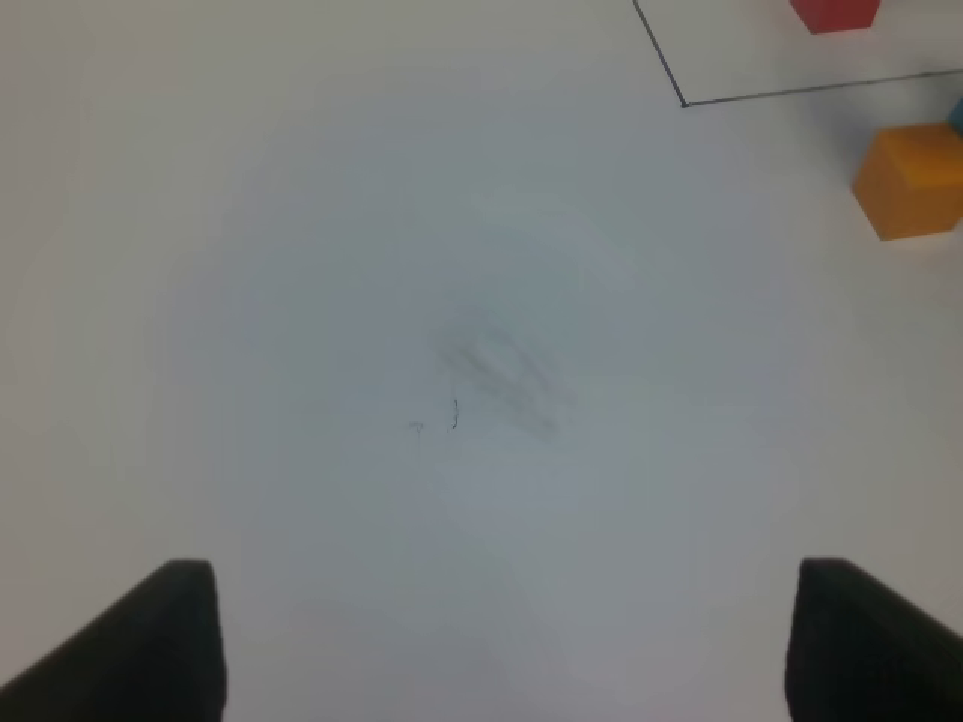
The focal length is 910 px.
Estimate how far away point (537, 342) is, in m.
0.431
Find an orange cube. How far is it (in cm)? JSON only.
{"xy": [908, 187], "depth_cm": 44.2}
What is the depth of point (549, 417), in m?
0.408
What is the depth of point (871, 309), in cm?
44.5
